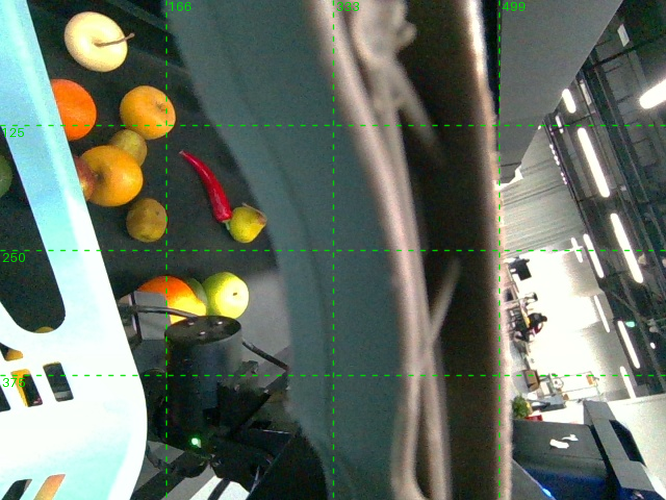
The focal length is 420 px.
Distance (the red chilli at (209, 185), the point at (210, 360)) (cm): 51.1
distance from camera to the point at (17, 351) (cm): 23.8
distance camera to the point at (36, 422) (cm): 21.7
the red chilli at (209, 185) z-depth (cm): 74.8
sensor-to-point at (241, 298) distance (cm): 67.2
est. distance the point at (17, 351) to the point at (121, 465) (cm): 9.9
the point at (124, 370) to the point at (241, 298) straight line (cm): 46.3
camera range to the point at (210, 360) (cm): 29.7
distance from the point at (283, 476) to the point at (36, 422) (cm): 20.7
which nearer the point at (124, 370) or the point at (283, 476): point at (283, 476)
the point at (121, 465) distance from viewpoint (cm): 20.2
